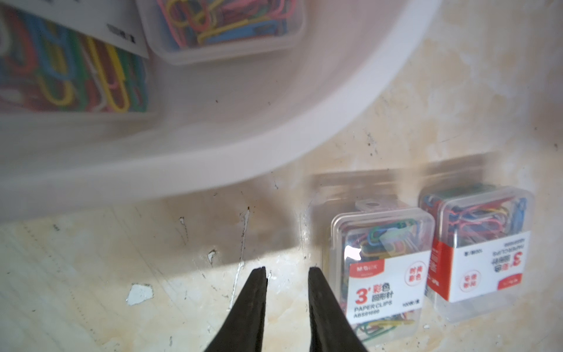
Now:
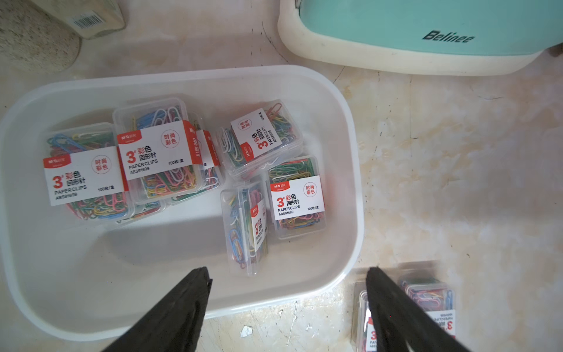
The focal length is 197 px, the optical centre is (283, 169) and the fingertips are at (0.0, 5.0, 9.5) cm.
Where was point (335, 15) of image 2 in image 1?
out of view
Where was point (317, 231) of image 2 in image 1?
[272, 50]
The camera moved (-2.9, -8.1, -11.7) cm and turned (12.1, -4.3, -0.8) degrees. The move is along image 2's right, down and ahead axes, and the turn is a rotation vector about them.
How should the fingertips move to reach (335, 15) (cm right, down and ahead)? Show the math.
Match in image 1: out of view, so can't triangulate
Depth ≈ 15.1 cm
Right of the camera ≈ 4.0 cm
Down from the camera ≈ -11.1 cm
From the fingertips = (right, down, depth) − fingertips = (4.0, -11.1, 15.1) − (0.0, 5.0, 9.5) = (4.0, -16.1, 5.6) cm
Is that point where the fingertips would close? no
